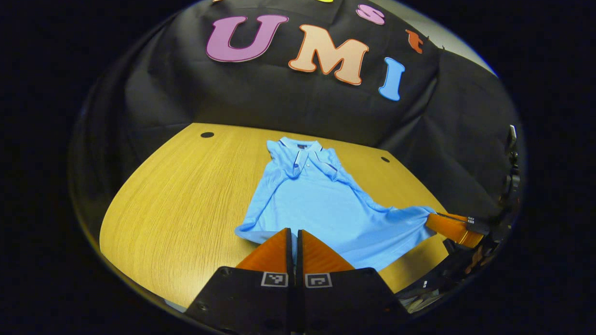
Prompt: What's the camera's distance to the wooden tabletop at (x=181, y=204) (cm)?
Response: 23.3

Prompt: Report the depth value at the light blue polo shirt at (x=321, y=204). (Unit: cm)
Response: 32.3

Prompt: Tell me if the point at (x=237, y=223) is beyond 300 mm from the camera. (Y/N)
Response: N

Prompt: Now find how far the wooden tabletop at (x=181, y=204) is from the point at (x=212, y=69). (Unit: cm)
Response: 56.7

